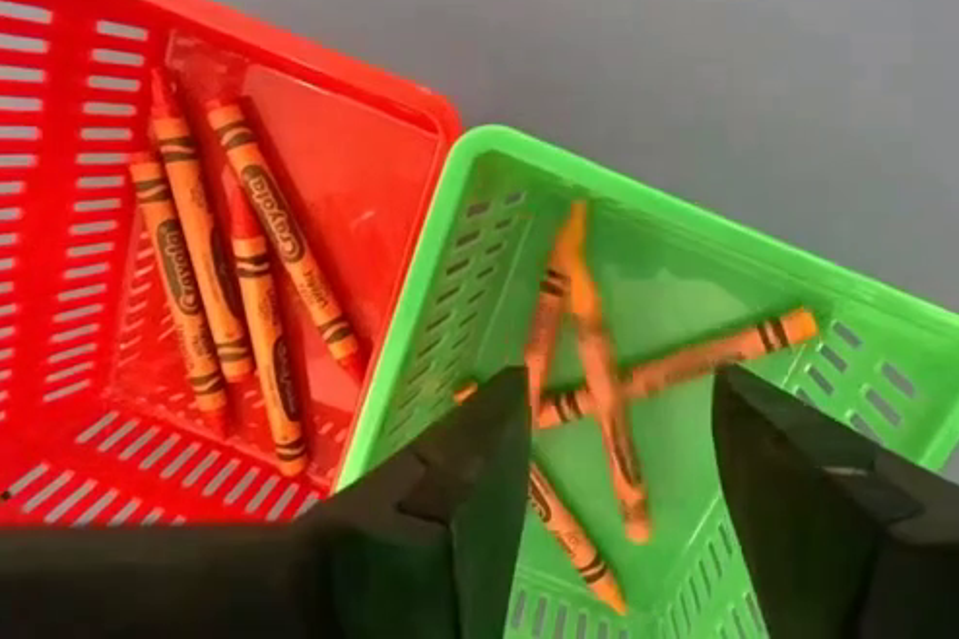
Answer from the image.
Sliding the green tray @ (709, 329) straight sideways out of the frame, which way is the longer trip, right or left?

left

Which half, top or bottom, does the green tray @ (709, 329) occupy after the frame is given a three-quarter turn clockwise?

top

